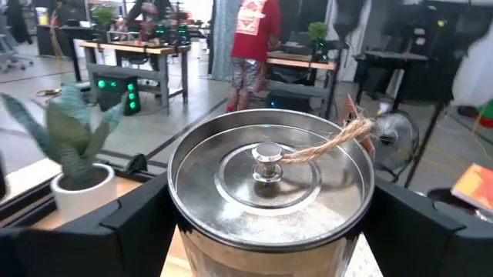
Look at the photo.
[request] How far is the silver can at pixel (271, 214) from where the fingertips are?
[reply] 2.7cm
